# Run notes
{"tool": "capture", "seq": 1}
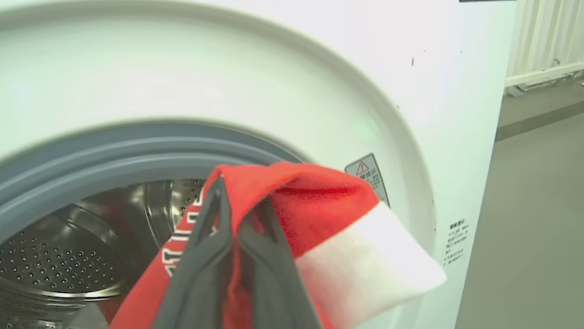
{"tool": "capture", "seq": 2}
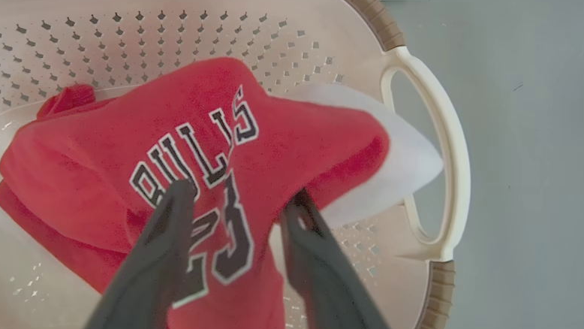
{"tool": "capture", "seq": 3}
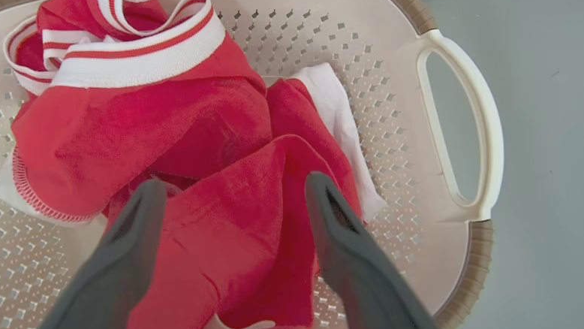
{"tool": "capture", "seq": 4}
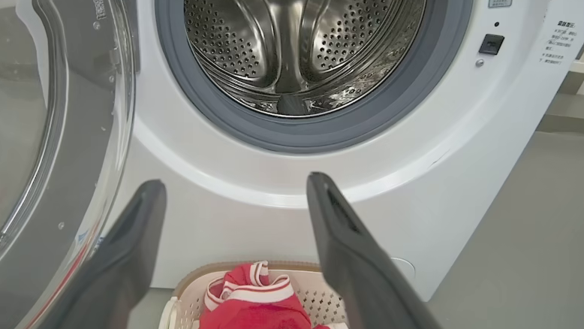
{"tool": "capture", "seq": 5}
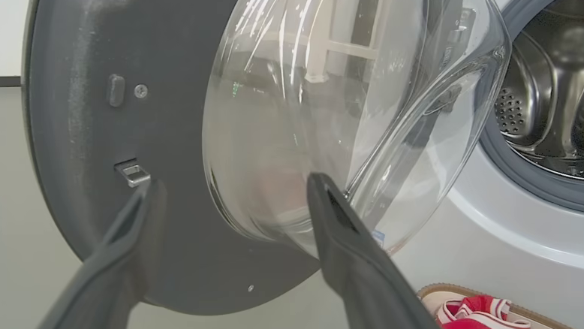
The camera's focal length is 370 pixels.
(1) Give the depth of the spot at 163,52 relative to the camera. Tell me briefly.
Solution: Estimated at 18.1 centimetres.
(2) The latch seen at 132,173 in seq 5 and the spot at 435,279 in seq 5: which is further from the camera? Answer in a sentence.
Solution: The more distant is the spot at 435,279 in seq 5.
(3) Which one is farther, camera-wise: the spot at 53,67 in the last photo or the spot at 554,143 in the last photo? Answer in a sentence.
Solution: It would be the spot at 554,143 in the last photo.
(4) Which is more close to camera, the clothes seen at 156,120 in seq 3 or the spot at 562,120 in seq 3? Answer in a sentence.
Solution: The clothes seen at 156,120 in seq 3 is closer.
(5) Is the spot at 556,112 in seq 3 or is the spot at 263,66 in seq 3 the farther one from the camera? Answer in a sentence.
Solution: My answer is the spot at 556,112 in seq 3.
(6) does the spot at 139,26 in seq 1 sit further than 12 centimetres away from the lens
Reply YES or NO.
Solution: YES
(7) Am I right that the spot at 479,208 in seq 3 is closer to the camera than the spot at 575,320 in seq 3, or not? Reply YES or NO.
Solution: YES
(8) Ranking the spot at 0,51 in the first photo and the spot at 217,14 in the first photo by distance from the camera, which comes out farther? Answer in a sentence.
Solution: The spot at 217,14 in the first photo is the more distant one.
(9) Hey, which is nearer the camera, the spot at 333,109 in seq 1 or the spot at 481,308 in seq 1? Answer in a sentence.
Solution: That's the spot at 333,109 in seq 1.
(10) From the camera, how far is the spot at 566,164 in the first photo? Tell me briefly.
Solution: Depth: 138.6 centimetres.
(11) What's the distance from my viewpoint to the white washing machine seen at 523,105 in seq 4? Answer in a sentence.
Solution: I'd estimate 45.1 centimetres.
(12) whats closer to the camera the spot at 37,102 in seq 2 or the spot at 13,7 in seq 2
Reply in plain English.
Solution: The spot at 13,7 in seq 2, by the look of it.
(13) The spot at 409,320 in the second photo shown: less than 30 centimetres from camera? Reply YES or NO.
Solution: YES
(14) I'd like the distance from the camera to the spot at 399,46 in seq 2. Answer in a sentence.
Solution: It's roughly 19.6 centimetres from the lens.
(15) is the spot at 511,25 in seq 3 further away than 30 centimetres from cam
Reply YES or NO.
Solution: YES
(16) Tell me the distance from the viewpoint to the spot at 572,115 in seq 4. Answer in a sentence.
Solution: I'd estimate 135.6 centimetres.
